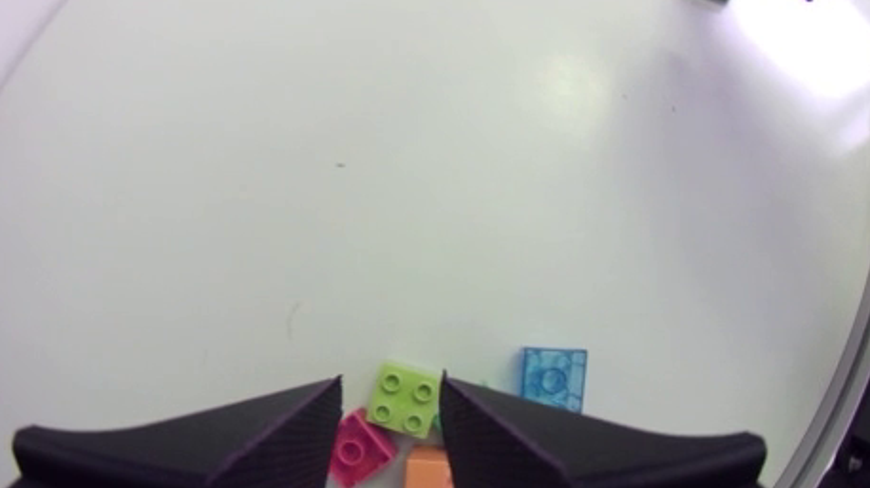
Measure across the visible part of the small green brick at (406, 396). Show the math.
True span ~ 3.0 cm
Edges: (397, 430), (414, 371)
Span in pixels = sqrt((414 - 397)**2 + (430 - 371)**2) = 61 px
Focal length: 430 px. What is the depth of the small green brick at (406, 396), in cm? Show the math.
Distance = focal length * true span / span in pixels = 430 * 3.0 / 61 = 21.1 cm
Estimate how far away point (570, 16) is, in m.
0.237
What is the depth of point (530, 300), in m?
0.217
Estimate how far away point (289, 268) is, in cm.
24.4
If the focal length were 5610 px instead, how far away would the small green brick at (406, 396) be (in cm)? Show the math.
Distance = focal length * true span / span in pixels = 5610 * 3.0 / 61 = 275.9 cm
